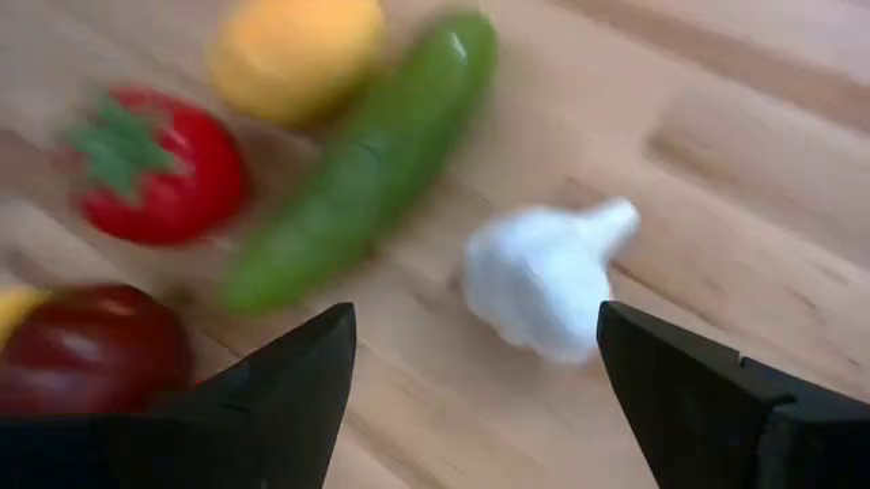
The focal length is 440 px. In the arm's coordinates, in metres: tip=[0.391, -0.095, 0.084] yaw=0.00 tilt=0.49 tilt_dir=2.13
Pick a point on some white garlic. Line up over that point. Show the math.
White garlic: pixel (544, 279)
Spot straight below the gripper: (512, 304)
Gap right in the picture ~ 0.011 m
Gap up in the picture ~ 0.010 m
Picture right, in the arm's axes = (cos(yaw), sin(yaw)) = (cos(0.00), sin(0.00)) = (1.000, 0.000)
Picture up, in the arm's axes = (-sin(yaw), cos(yaw)) = (0.000, 1.000)
Move = gap right * picture right + gap up * picture up = 0.011 * (1.000, 0.000) + 0.010 * (0.000, 1.000) = (0.011, 0.010) m
New position = tip + move = (0.391, -0.095) + (0.011, 0.010) = (0.402, -0.085) m
Distance to move = sqrt(0.011**2 + 0.010**2) = 0.015 m
Lined up to begin with (within 0.02 m)? 0.015 < 0.02, so yes
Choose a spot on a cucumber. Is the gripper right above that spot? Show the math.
Cucumber: pixel (360, 155)
Spot straight below the gripper: (512, 304)
Gap right in the picture ~ -0.061 m
Gap up in the picture ~ 0.059 m
Picture right, in the arm's axes = (cos(yaw), sin(yaw)) = (cos(0.00), sin(0.00)) = (1.000, 0.000)
Picture up, in the arm's axes = (-sin(yaw), cos(yaw)) = (0.000, 1.000)
Move = gap right * picture right + gap up * picture up = -0.061 * (1.000, 0.000) + 0.059 * (0.000, 1.000) = (-0.061, 0.059) m
New position = tip + move = (0.391, -0.095) + (-0.061, 0.059) = (0.330, -0.036) m
Distance to move = sqrt((-0.061)**2 + 0.059**2) = 0.085 m
Lined up (within 0.02 m)? 0.085 >= 0.02, so no
